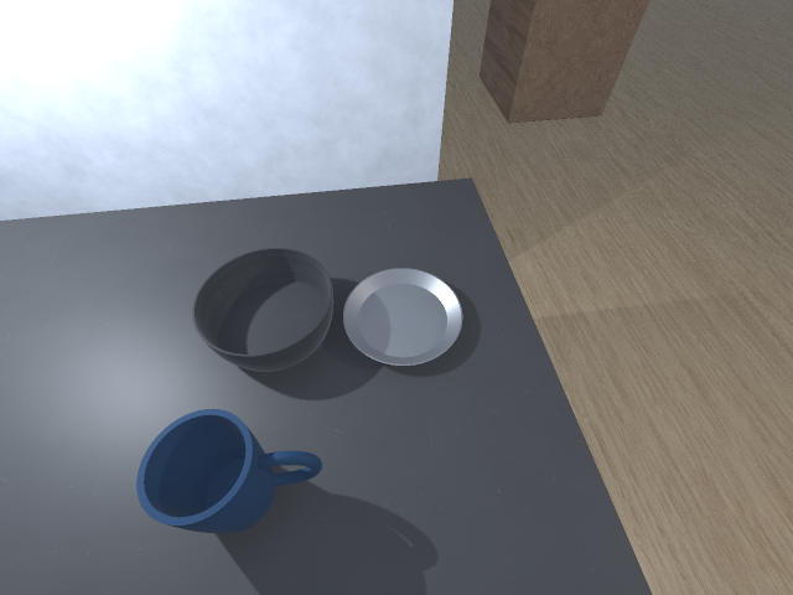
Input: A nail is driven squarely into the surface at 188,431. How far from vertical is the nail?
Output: about 89°
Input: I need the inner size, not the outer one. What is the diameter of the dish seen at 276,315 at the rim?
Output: about 139 mm
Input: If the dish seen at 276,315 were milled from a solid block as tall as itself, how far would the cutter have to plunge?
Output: about 47 mm
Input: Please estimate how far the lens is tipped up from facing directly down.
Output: about 38°
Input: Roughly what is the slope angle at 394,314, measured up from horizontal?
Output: about 0°
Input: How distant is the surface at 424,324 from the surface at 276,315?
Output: about 171 mm
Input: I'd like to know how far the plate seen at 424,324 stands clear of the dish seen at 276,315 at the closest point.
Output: about 12 mm
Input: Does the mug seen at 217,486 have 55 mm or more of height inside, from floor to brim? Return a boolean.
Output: true
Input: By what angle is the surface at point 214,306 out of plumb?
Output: about 13°
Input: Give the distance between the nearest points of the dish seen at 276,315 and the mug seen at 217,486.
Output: about 68 mm
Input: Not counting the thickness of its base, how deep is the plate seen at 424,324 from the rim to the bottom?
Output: about 11 mm
